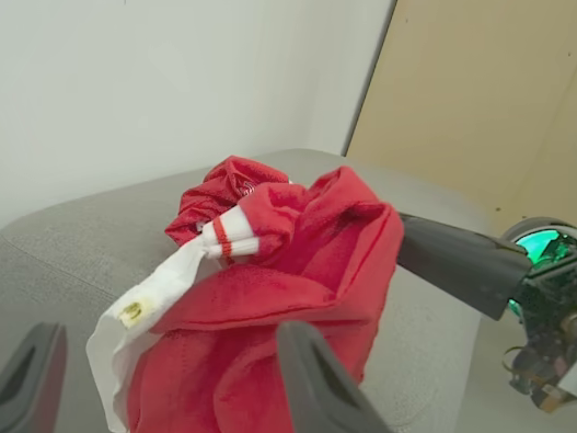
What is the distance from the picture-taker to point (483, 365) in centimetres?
126.2

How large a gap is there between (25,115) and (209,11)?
0.391m

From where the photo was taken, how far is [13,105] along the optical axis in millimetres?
604

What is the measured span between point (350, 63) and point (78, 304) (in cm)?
131.3

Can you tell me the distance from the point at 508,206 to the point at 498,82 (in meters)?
0.371

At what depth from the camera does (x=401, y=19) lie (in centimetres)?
173.5

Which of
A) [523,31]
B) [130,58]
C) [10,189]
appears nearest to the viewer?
[10,189]

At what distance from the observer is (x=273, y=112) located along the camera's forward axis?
1291mm

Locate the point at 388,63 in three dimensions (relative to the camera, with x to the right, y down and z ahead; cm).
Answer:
(29.3, -46.6, 177.9)

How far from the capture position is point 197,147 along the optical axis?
102.8cm

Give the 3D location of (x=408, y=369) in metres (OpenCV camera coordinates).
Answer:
(0.109, 0.142, 0.516)

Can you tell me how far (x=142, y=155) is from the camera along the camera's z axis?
2.859 feet

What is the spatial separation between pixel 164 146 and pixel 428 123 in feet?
3.613

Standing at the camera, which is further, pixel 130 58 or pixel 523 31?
pixel 523 31

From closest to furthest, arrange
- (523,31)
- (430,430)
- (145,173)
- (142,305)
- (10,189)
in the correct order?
(142,305) → (430,430) → (10,189) → (145,173) → (523,31)

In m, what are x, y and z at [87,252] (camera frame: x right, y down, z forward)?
(-0.215, 0.038, 0.549)

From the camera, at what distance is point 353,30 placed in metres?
1.572

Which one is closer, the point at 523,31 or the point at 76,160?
the point at 76,160

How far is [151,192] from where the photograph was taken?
743mm

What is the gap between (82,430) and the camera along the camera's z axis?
1.723 ft

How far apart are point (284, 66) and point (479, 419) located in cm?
82.5

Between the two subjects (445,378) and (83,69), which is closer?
(445,378)

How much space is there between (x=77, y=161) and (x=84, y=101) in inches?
3.36
